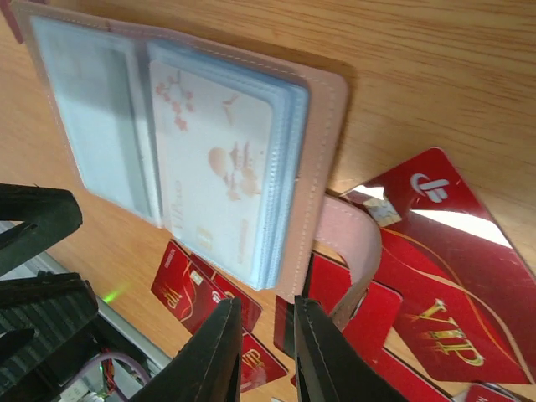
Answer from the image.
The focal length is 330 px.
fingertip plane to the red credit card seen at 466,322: 1.0 centimeters
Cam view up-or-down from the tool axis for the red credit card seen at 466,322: Down
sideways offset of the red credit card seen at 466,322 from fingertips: Right by 6.6 centimeters
